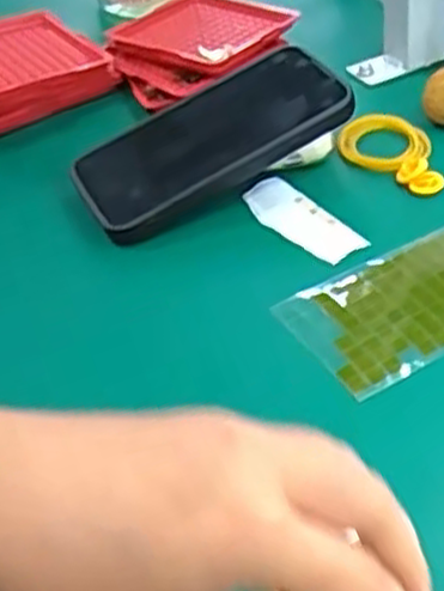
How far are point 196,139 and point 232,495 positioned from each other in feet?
1.046

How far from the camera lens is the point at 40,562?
0.225 meters

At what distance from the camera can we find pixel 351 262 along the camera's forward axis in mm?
462

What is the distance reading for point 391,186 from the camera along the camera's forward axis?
1.695 ft

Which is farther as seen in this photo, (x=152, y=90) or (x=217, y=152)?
(x=152, y=90)

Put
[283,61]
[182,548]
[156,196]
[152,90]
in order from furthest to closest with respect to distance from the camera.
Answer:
[152,90] → [283,61] → [156,196] → [182,548]

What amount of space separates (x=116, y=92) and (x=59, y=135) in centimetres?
5.6

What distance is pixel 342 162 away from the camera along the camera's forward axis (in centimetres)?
53.0

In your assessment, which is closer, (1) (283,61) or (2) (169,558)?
(2) (169,558)

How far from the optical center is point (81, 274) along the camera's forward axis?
1.856 ft

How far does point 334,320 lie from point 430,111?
18.4 centimetres

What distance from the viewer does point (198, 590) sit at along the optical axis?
8.98 inches

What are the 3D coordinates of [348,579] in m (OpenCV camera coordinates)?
(0.033, 0.074, 0.235)

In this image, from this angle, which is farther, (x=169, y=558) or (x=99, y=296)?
(x=99, y=296)

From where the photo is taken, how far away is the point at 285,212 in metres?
0.497

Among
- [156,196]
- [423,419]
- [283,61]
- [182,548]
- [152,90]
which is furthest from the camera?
[152,90]

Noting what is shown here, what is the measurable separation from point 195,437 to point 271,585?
0.043 metres

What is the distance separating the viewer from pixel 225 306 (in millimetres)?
537

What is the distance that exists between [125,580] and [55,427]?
1.91 inches

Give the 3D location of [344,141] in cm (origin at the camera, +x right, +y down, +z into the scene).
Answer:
(7.4, -9.4, 53.1)

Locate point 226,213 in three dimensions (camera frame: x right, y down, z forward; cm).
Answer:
(0.3, -4.6, 50.0)

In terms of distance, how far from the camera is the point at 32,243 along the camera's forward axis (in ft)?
1.838

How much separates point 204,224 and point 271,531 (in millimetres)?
290
